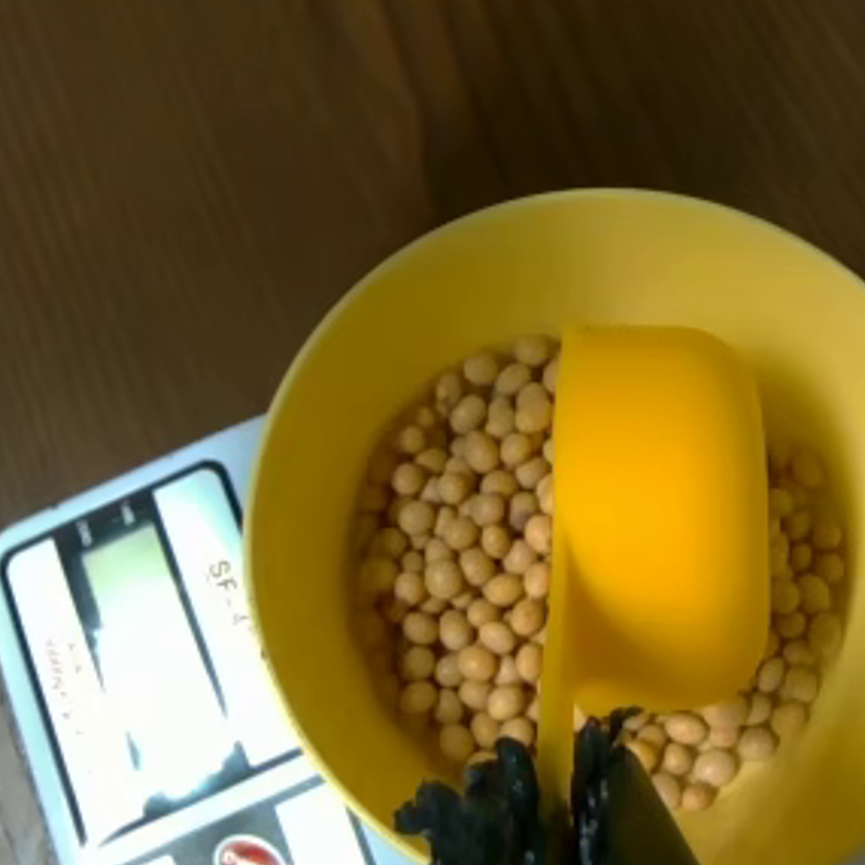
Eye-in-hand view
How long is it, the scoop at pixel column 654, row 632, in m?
0.059 m

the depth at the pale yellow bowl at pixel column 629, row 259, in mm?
180 mm

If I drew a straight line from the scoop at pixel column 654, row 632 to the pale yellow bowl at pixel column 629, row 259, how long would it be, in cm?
7.5 cm

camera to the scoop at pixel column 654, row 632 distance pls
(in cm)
13.9 cm

